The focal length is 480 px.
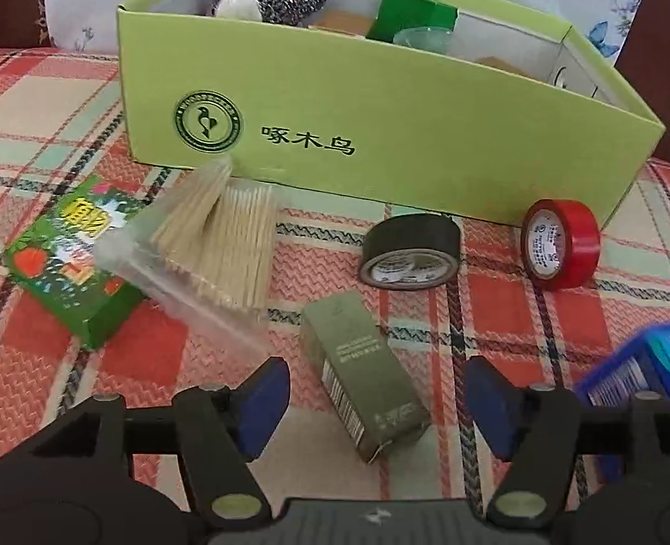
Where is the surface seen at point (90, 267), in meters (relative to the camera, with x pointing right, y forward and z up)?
(-0.098, 0.175, 0.001)

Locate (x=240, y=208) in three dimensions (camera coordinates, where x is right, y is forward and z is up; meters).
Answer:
(-0.044, 0.220, 0.029)

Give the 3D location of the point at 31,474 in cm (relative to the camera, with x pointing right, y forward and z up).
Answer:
(-5.1, 6.3, -3.4)

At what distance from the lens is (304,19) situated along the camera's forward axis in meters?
0.282

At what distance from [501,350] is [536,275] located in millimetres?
52

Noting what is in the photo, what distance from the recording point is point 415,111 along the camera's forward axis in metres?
0.210

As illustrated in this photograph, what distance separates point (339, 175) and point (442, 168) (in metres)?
0.052

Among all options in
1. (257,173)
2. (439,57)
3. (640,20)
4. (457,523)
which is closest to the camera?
(457,523)

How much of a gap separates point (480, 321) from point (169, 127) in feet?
0.586

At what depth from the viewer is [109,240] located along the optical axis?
0.543 ft

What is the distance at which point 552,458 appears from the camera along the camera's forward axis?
7.0 centimetres

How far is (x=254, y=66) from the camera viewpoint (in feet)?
0.648

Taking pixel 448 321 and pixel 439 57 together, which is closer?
pixel 439 57

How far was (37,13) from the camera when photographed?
314mm

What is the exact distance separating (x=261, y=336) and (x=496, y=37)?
280 millimetres

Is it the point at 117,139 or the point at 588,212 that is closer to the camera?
the point at 588,212

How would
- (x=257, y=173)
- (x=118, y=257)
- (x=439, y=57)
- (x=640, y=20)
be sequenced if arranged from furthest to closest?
1. (x=640, y=20)
2. (x=257, y=173)
3. (x=439, y=57)
4. (x=118, y=257)

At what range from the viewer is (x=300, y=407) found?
0.176m

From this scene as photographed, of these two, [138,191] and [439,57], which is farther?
[138,191]

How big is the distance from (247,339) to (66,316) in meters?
0.074

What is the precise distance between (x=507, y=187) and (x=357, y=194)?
0.080 m

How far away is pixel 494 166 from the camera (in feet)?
0.752

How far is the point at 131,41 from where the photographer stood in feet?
0.619
